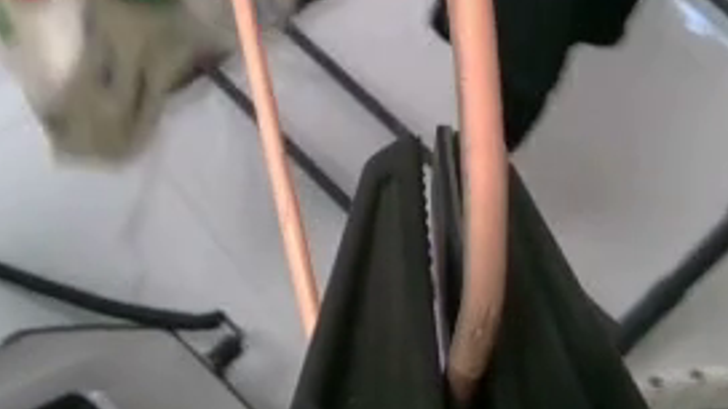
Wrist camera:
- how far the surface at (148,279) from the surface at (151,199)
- My estimate is 122 millimeters.
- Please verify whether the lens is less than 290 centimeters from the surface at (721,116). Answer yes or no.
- yes
